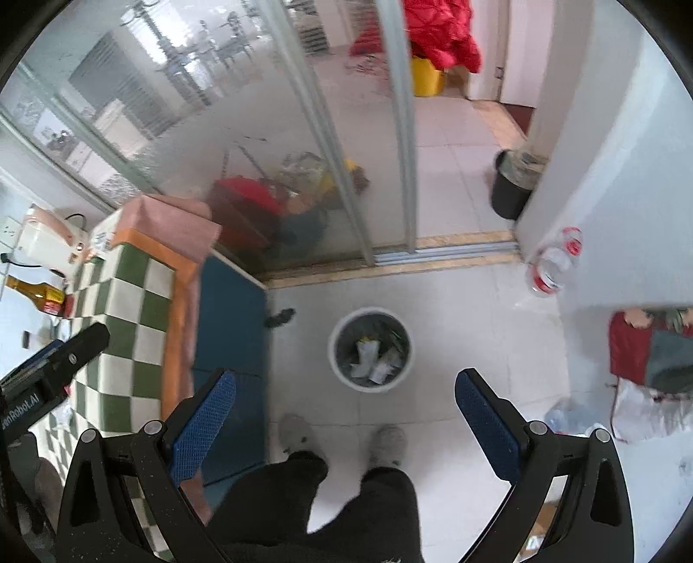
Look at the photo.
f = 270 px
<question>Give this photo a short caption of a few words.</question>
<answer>Gripper above a tiled kitchen floor</answer>
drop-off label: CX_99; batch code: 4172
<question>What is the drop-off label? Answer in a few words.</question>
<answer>CX_99</answer>
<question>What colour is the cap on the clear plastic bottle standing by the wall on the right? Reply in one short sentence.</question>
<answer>The bottle's cap is red.</answer>
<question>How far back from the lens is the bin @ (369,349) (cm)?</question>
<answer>89.5</answer>
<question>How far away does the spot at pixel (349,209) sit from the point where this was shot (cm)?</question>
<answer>78.5</answer>
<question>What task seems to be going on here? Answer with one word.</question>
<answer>Cleaning</answer>
